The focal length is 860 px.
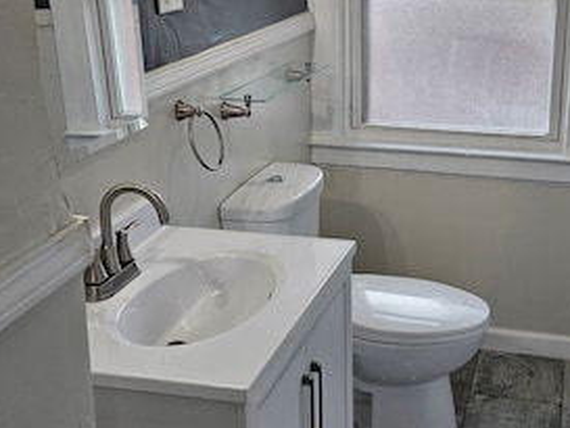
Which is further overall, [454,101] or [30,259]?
[454,101]

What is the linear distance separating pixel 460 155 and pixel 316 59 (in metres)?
0.58

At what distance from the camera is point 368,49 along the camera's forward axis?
283cm

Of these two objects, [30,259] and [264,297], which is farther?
[264,297]

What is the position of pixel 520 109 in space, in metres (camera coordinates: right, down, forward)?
(0.77, -0.34, 2.72)

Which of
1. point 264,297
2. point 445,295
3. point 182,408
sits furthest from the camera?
point 445,295

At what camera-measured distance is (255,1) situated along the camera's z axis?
95.0 inches

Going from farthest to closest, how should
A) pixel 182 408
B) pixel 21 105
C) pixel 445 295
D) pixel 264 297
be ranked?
pixel 445 295 > pixel 264 297 > pixel 182 408 > pixel 21 105

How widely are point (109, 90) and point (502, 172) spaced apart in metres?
1.45

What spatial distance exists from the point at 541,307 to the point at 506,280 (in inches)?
6.0

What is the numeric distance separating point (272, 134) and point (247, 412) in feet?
4.47

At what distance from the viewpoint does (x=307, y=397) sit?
1620 mm

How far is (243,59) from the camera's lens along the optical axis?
7.53ft

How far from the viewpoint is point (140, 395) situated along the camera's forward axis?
1.40m

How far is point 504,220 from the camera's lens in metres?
2.81

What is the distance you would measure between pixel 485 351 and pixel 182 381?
1829 mm

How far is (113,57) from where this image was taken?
1.75 meters

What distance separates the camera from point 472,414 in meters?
2.65

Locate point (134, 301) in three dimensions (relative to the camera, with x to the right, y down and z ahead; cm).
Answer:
(-26, 16, 165)

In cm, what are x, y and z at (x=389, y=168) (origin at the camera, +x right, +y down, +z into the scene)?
(35, -15, 289)

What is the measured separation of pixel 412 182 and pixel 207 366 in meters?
1.62

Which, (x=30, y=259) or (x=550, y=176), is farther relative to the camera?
(x=550, y=176)

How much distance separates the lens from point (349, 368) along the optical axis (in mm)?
1893
